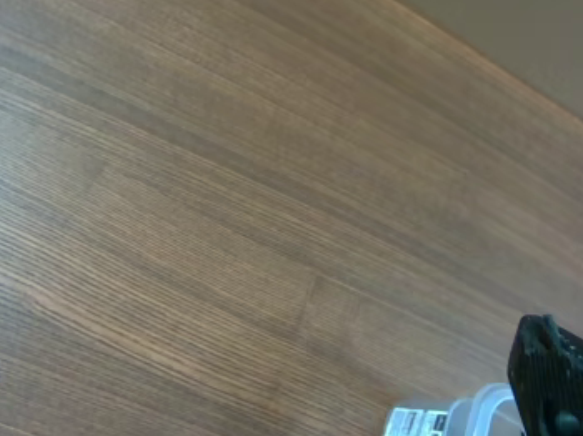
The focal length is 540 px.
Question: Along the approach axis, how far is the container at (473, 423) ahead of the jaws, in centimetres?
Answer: 11.7 cm

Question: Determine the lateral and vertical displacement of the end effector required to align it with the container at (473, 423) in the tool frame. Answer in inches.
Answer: 4.5 in to the right; 7.0 in down

